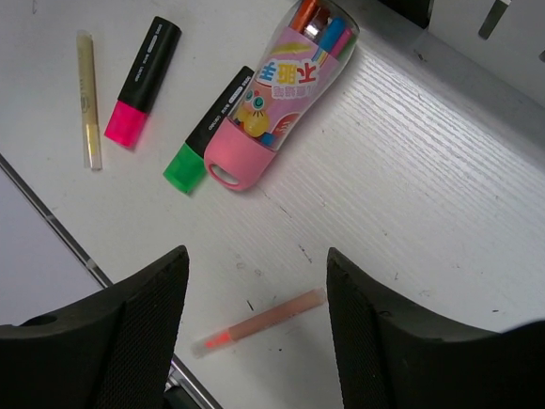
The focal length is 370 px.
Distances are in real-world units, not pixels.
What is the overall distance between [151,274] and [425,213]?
193 millimetres

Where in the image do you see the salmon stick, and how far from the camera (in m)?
(261, 322), 0.281 m

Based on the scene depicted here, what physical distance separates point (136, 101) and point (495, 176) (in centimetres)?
26.6

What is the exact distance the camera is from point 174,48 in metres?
0.298

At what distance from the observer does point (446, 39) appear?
9.11 inches

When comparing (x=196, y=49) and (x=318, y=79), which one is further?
(x=196, y=49)

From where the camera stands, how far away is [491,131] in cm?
23.2

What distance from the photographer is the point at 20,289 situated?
0.360 metres

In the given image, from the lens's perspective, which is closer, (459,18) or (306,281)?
(459,18)

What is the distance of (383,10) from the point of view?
250mm

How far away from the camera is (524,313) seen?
228 millimetres

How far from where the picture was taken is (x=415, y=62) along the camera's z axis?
245 millimetres

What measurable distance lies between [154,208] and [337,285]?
8.91 inches

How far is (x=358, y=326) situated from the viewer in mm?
93

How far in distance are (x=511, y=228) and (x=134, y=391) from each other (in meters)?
0.234

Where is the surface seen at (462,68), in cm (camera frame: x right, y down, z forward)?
(12.2, -8.7, 23.6)

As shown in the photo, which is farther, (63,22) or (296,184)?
(63,22)

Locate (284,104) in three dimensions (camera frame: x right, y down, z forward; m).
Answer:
(0.007, -0.063, 0.235)
